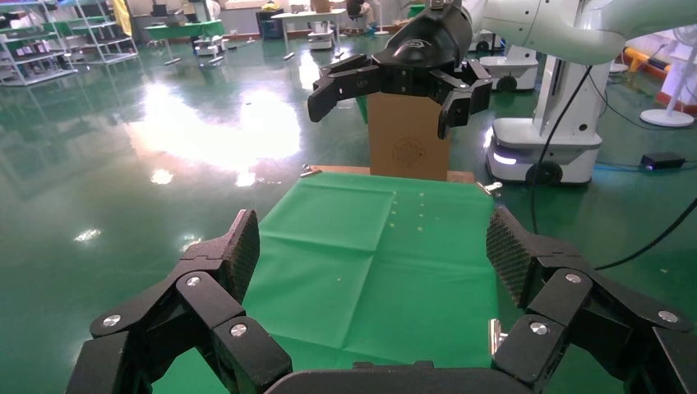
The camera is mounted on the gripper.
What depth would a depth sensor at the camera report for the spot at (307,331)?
654 mm
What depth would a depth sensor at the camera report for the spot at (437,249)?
851 mm
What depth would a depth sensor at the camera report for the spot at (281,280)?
753 mm
